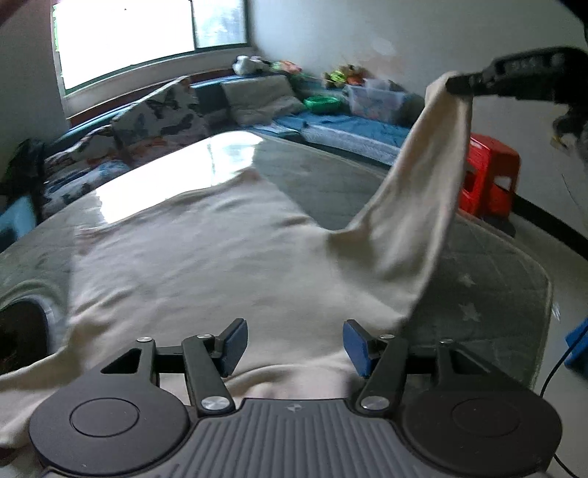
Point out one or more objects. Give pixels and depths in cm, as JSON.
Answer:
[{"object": "grey-green table", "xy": [331, 184], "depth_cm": 37.4}, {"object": "red plastic stool", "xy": [489, 173], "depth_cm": 101.9}, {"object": "cream garment", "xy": [206, 257], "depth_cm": 26.5}]

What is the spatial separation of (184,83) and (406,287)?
1920mm

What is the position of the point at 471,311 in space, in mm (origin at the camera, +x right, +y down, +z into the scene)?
(160, 49, 206)

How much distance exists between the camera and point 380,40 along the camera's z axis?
1.485 metres

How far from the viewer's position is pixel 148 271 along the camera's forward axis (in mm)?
253

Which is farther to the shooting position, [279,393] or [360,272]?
[360,272]

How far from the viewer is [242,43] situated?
2.283 meters

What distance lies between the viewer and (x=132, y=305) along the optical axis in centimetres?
22.0

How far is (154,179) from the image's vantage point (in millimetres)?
429

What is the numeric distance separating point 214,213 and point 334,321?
0.208 m

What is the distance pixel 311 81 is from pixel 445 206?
2.363m

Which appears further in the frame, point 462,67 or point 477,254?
point 462,67

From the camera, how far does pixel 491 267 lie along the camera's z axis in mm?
244

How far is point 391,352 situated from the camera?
89 millimetres

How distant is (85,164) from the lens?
1198 mm

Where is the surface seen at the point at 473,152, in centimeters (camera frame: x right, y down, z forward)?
(90.1, -52.7, 107.8)

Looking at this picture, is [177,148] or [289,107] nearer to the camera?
[177,148]

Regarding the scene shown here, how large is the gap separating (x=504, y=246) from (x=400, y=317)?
20.1 cm
